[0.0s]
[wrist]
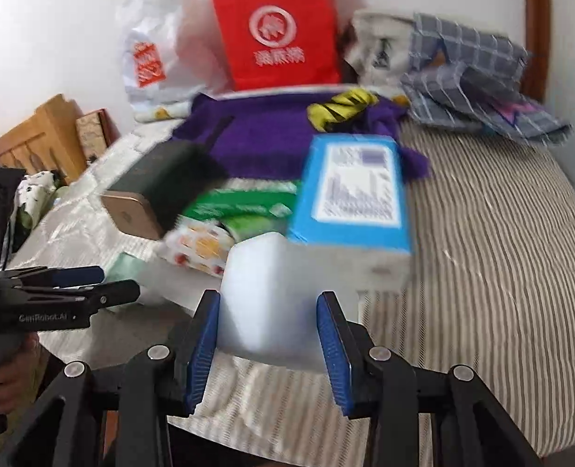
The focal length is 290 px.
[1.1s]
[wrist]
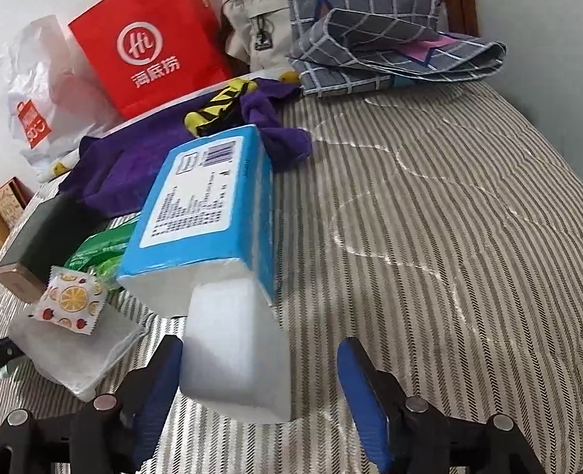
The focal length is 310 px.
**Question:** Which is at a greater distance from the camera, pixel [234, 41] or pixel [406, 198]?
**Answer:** That would be pixel [234, 41].

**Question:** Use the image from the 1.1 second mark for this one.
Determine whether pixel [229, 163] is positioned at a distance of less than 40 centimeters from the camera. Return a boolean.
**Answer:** True

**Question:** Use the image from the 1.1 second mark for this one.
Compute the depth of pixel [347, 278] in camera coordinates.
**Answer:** Somewhere near 20.6 centimeters.

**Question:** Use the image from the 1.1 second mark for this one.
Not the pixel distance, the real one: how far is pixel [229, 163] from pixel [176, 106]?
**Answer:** Approximately 30.1 centimeters.

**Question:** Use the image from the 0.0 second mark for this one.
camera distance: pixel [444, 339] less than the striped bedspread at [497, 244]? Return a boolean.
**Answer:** True

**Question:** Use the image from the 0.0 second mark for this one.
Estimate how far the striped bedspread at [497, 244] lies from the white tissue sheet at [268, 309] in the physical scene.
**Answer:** Roughly 26.1 centimeters in a straight line.

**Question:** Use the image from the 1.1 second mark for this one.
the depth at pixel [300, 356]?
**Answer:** Somewhere near 17.8 centimeters.

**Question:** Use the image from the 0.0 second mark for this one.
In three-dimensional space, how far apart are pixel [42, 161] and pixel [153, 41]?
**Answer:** My estimate is 97.7 centimeters.

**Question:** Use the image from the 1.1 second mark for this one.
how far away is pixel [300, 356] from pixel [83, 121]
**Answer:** About 60.3 centimeters apart.

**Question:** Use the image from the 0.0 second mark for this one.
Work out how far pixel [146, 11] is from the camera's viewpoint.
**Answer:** Around 41.1 centimeters.

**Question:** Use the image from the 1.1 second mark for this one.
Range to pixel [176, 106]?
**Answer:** Pixel [176, 106] sits about 44.6 centimeters away.

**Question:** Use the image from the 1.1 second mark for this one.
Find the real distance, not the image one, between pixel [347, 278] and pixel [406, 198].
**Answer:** That's roughly 9.1 centimeters.

